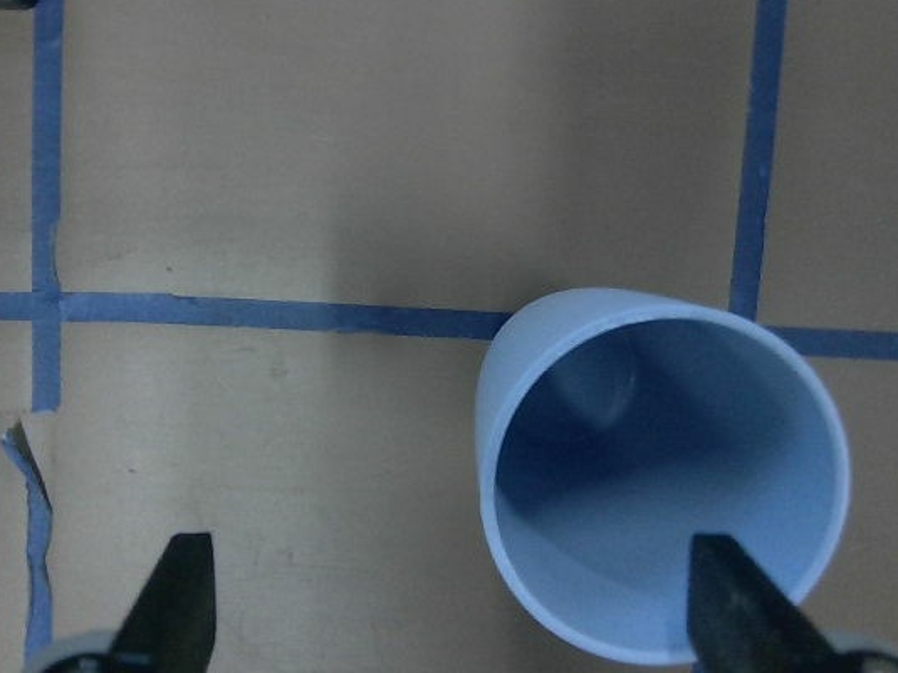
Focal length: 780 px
[request] whats the distance to the cup @ (643, 422) from the gripper fingers
(in cm)
[reply] The straight-line distance between the gripper tips and the cup @ (643, 422) is 12.4 centimeters.
